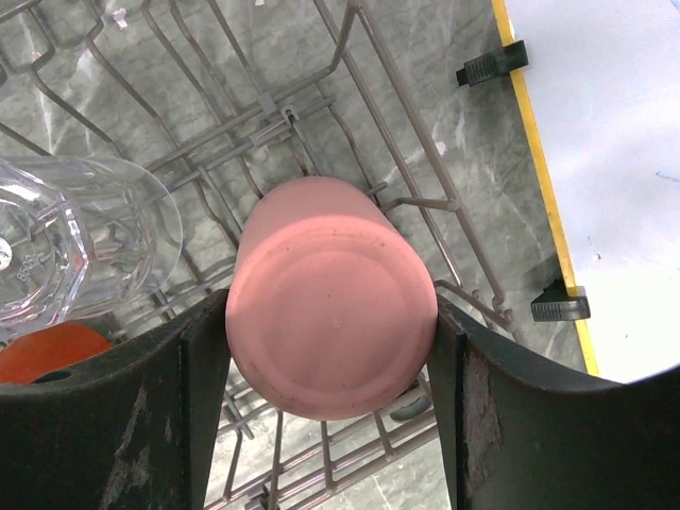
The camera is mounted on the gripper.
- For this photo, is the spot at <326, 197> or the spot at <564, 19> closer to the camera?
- the spot at <326, 197>
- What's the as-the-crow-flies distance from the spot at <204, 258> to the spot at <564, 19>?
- 23.4cm
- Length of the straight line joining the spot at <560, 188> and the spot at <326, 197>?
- 15.6cm
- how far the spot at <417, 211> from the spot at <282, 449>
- 17.7cm
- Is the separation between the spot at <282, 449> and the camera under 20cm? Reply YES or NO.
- NO
